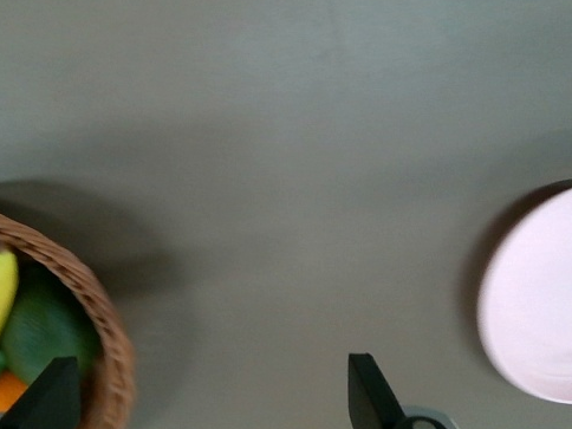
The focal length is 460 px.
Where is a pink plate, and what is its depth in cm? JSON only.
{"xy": [550, 292], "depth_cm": 38.1}
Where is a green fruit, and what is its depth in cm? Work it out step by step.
Pixel: (47, 325)
Edges: (8, 367), (76, 299)
Size in pixels = √((76 − 8)² + (367 − 299)²) = 96 px
Actual size ≈ 6.3 cm
Distance from the camera = focal length × actual size ÷ size in pixels = 460 × 6.3 ÷ 96 = 30.2 cm
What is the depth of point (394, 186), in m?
0.366
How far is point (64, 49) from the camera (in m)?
0.333
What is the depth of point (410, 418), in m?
0.109
